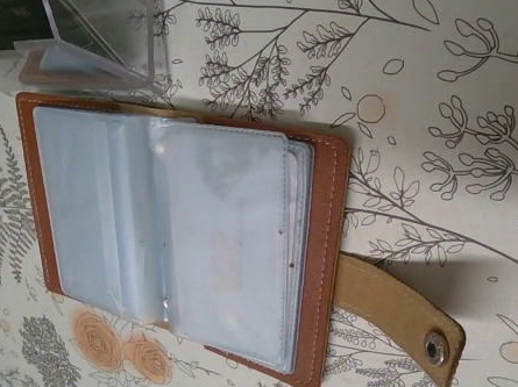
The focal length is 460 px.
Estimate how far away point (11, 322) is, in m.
0.307
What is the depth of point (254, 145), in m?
0.157
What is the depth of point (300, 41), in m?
0.146
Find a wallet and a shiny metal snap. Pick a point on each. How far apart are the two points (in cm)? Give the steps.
Wallet: pixel (186, 222), depth ≈ 17.9 cm
Shiny metal snap: pixel (434, 344), depth ≈ 13.3 cm
Gap in the image plane ≈ 8.9 cm
Depth gap = 17.9 - 13.3 = 4.6 cm
Straight-line distance = sqrt(gap in the image plane^2 + depth gap^2) = sqrt(8.9^2 + 4.6^2) = 10.0 cm
